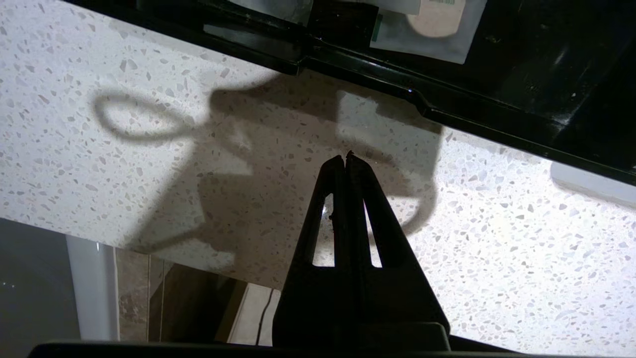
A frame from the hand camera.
Prompt: Depth of the spot at pixel (518, 158) from the viewer? Reply in plain English.
Response: 16.6 centimetres from the camera.

Prompt: At what distance from the camera does the spot at pixel (508, 19) appear? Reply in plain English.
Response: The camera is 12.8 centimetres from the spot at pixel (508, 19).

Prompt: Is the camera closer to the spot at pixel (542, 343) than to the spot at pixel (122, 138)?
Response: no

